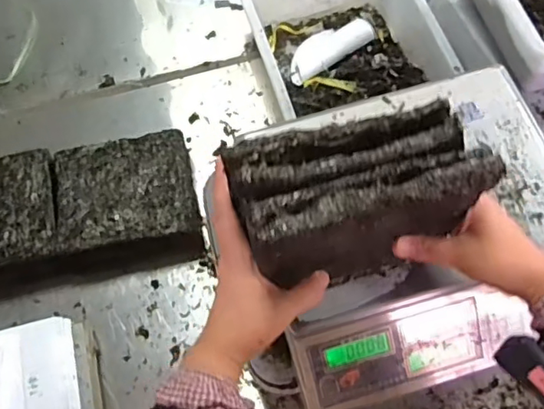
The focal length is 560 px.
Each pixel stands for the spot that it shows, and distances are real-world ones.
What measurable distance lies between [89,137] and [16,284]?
269mm

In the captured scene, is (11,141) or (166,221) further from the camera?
(11,141)

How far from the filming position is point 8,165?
0.842 metres

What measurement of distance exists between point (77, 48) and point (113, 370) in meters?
0.589

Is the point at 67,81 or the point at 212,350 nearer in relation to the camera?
the point at 212,350

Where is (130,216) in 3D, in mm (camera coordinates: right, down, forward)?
(-201, 17, 796)

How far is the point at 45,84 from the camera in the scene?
1.000 m

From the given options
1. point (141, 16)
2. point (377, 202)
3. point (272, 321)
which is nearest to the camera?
point (377, 202)

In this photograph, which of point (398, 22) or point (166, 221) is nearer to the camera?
point (166, 221)

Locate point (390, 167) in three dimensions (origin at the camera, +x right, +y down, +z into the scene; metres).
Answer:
(0.082, -0.026, 0.386)

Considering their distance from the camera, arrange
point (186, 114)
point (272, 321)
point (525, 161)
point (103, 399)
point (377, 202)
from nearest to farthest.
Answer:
point (377, 202)
point (272, 321)
point (525, 161)
point (103, 399)
point (186, 114)

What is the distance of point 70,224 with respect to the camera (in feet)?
2.607

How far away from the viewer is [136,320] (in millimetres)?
808

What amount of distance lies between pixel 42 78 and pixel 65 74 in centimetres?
4.4

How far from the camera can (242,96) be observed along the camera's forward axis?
3.151 ft

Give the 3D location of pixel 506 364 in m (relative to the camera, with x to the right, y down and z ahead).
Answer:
(0.192, 0.131, 0.455)

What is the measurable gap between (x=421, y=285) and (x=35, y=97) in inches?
30.09

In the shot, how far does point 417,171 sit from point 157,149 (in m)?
0.537

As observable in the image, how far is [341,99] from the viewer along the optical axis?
0.909 m

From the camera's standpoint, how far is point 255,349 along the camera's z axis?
43.9 cm

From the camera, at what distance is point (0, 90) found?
1002 mm

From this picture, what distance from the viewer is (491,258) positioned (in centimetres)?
44.9

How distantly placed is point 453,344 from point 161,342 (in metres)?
0.406
